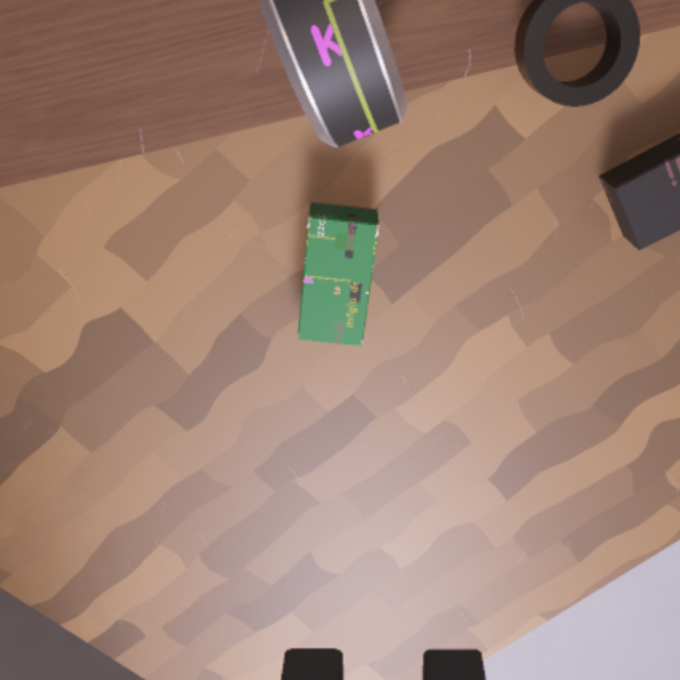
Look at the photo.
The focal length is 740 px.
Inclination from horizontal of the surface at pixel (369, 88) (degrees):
32°
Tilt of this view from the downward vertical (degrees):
26°
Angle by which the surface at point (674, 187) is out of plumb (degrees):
90°
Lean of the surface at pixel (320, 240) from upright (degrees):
90°
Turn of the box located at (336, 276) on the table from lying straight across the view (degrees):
84°
